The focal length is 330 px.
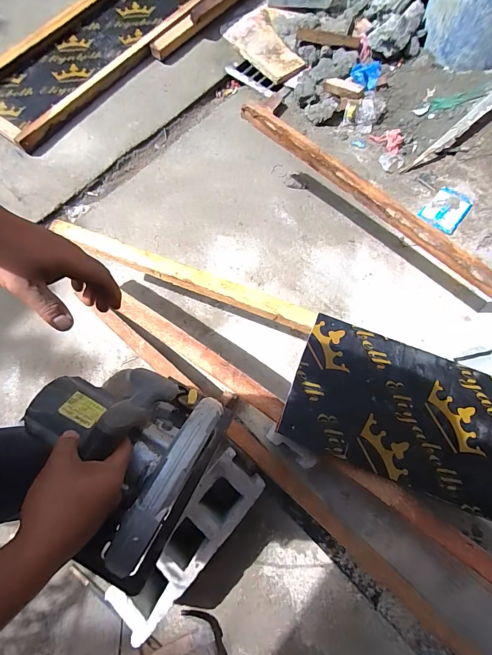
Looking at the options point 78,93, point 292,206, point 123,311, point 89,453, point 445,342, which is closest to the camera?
point 89,453

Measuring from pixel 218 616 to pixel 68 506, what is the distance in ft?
2.534

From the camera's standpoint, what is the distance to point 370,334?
2.613 feet

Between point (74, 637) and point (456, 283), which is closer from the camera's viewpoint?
point (74, 637)

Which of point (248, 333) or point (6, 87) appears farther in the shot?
point (6, 87)

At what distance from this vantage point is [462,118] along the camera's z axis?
3.877 feet

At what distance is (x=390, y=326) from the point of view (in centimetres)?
108.1

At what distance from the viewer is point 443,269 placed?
113.2 cm

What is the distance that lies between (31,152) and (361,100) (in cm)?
126.2

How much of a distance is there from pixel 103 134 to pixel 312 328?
1112 mm

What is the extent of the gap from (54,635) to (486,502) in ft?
3.426

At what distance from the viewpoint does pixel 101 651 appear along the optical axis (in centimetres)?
80.3

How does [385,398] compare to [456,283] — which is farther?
[456,283]

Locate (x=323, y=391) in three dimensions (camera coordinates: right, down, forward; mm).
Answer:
(171, 143, 742)

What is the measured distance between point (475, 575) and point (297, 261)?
920 mm

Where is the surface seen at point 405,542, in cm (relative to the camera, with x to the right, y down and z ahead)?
(42.8, 57.8, 89.7)

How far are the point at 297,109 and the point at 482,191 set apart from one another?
2.465 feet

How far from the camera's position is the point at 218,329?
1066 mm

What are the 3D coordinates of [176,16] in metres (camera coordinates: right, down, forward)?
(-0.284, -1.273, 1.366)

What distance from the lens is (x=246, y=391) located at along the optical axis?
0.784 meters

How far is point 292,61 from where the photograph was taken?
1.351 m

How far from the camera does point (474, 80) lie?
1.231m

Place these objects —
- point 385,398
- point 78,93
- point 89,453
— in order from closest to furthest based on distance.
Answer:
1. point 89,453
2. point 385,398
3. point 78,93
